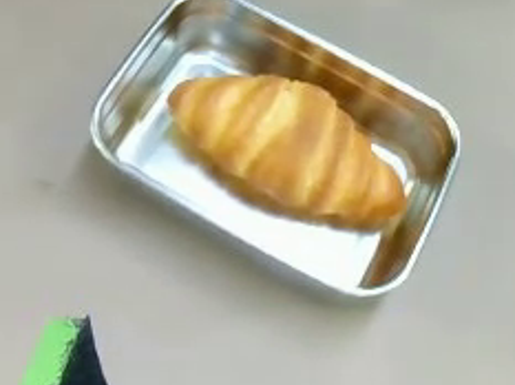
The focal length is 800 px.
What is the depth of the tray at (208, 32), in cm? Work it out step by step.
Physical span ≈ 19.3 cm
Edge pixels: (127, 59), (430, 225)
Apparent span = √((430 − 127)² + (225 − 59)²) = 345 px
Distance = focal length × physical span ÷ apparent span = 800 × 19.3 ÷ 345 = 44.8 cm
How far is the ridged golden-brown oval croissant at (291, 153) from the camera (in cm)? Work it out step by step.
Physical span ≈ 12.3 cm
Edge pixels: (215, 77), (367, 229)
Apparent span = √((367 − 215)² + (229 − 77)²) = 215 px
Distance = focal length × physical span ÷ apparent span = 800 × 12.3 ÷ 215 = 45.8 cm
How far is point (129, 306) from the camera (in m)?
0.42
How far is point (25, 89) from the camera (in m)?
0.47
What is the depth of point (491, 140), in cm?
51.7
